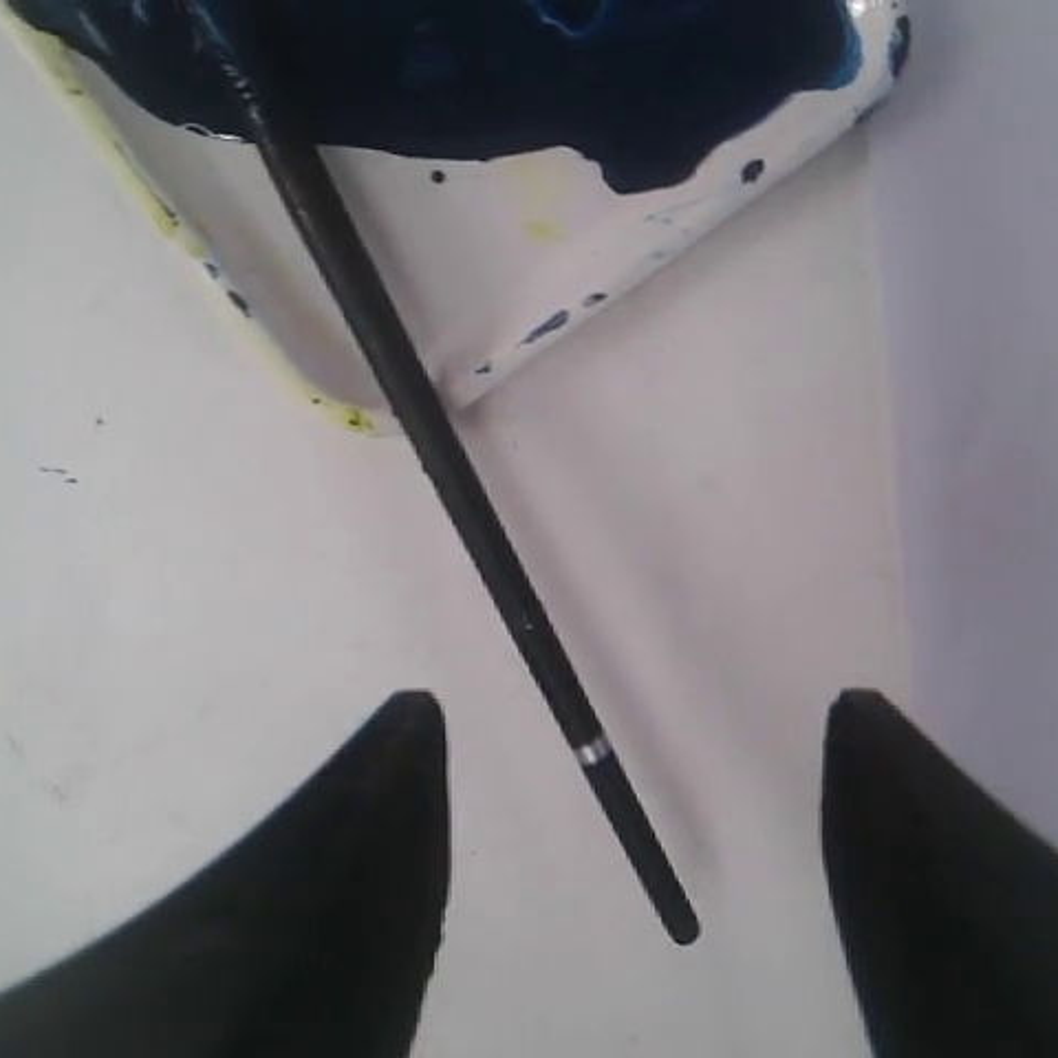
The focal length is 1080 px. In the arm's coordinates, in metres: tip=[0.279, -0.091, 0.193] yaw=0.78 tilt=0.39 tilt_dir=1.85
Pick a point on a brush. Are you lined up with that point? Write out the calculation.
Brush: pixel (236, 31)
Where the gripper would land: (510, 591)
Offset right in the picture ≈ -0.067 m
Offset up in the picture ≈ 0.141 m
Picture right, in the arm's axes = (cos(yaw), sin(yaw)) = (cos(0.78), sin(0.78)) = (0.711, 0.703)
Picture up, in the arm's axes = (-sin(yaw), cos(yaw)) = (-0.703, 0.711)
Move = offset right × picture right + offset up × picture up = -0.067 × (0.711, 0.703) + 0.141 × (-0.703, 0.711) = (-0.147, 0.053) m
New position = tip + move = (0.279, -0.091) + (-0.147, 0.053) = (0.132, -0.038) m
Distance to move = √((-0.147)² + 0.053²) = 0.156 m
Lined up (within 0.02 m)? 0.156 ≥ 0.02, so no
